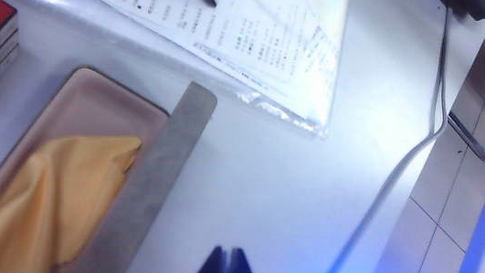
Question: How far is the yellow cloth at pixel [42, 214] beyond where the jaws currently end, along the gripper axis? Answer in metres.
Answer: 0.092 metres.

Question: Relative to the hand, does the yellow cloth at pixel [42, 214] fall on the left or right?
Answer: Left.

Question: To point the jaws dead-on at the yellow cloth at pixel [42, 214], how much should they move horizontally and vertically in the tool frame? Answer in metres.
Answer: Left 0.110 metres / down 0.084 metres.

